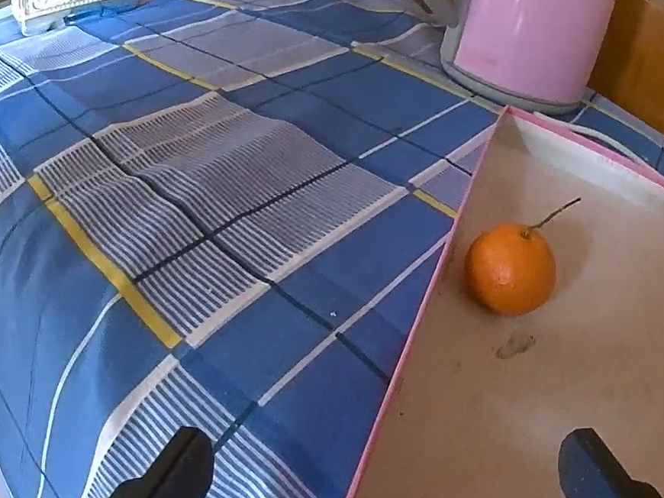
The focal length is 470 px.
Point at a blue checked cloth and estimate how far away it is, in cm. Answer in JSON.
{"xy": [199, 198], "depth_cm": 21.3}
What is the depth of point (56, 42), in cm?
34.8
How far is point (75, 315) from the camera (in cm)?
16.4
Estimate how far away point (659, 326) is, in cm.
21.9
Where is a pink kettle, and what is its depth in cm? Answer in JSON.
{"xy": [526, 19], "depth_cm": 31.5}
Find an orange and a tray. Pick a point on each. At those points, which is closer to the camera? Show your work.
Orange: at (509, 260), depth ≈ 18.2 cm
Tray: at (645, 347), depth ≈ 20.6 cm
Compare the depths: 18.2 < 20.6
Closer to the camera: orange
